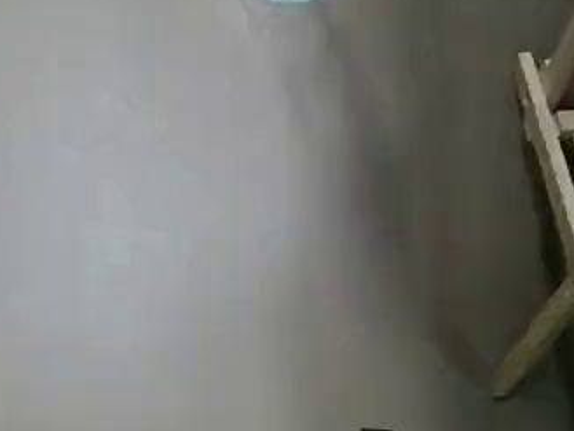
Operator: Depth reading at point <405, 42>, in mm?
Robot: roughly 551 millimeters
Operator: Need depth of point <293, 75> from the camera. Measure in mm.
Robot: roughly 550 millimeters
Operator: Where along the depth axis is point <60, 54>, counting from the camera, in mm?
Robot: roughly 528 millimeters
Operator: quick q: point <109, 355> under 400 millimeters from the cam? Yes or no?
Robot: no
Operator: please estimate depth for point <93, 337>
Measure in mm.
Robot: roughly 595 millimeters
